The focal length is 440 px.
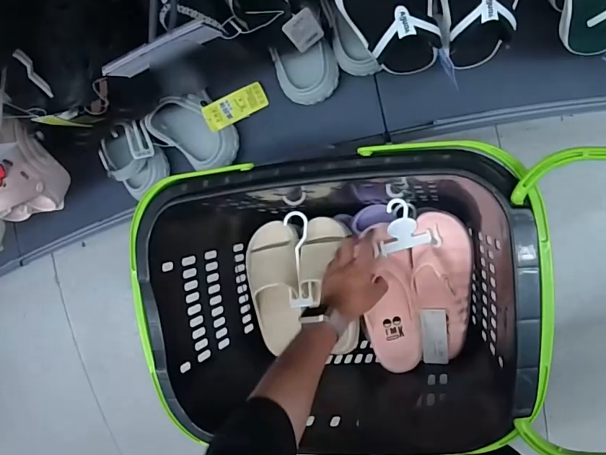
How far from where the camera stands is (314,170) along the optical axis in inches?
19.87

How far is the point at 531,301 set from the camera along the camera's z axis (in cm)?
41.4

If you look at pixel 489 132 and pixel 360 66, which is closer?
pixel 360 66

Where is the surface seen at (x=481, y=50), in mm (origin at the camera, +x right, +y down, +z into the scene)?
(225, -248, 534)

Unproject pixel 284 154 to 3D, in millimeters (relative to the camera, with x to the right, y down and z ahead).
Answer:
(-38, -134, 814)

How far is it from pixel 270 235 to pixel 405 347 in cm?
31.0

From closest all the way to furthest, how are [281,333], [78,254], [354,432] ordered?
[354,432] → [281,333] → [78,254]

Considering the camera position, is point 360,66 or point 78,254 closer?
point 360,66

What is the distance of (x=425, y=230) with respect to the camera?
2.214 feet

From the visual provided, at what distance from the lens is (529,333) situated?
418mm

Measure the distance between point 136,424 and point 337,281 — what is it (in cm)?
94.8

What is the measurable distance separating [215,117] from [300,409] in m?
0.531

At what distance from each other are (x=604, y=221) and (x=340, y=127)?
1.932 feet

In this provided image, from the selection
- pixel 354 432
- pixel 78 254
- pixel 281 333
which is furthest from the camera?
pixel 78 254

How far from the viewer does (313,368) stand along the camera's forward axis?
47.7 centimetres

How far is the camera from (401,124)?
75.7 centimetres

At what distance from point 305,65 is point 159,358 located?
513 mm

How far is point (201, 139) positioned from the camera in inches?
30.89

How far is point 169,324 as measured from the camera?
60.6 cm

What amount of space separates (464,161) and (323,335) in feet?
0.842

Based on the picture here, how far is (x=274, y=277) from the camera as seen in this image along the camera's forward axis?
775mm

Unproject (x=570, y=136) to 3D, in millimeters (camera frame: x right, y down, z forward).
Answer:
(548, -209, 796)

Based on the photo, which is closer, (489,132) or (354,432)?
(354,432)
